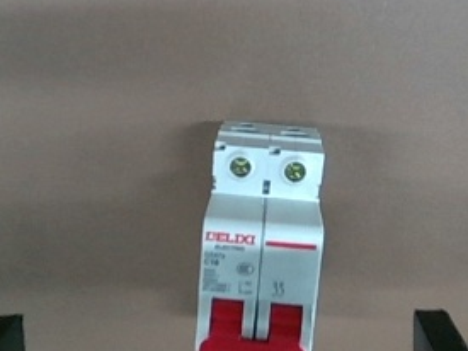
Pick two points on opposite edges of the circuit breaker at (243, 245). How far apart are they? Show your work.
Real size: about 3.6 cm
Opposite edges: (201, 241), (321, 253)
Apparent size = sqrt((321 - 201)^2 + (253 - 241)^2) = 121 px
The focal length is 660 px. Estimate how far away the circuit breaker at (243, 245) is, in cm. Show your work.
Distance from the camera = focal length * real size / apparent size = 660 * 3.6 / 121 = 19.6 cm
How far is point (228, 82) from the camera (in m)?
0.253
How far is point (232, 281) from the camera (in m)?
0.198
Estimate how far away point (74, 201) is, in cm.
26.3
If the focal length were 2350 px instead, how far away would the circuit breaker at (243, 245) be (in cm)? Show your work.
Distance from the camera = focal length * real size / apparent size = 2350 * 3.6 / 121 = 69.9 cm
